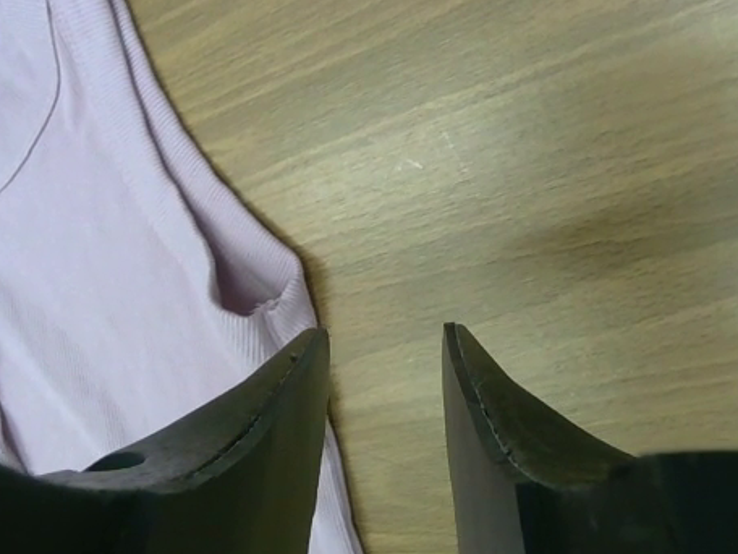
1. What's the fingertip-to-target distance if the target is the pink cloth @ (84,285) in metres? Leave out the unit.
0.188
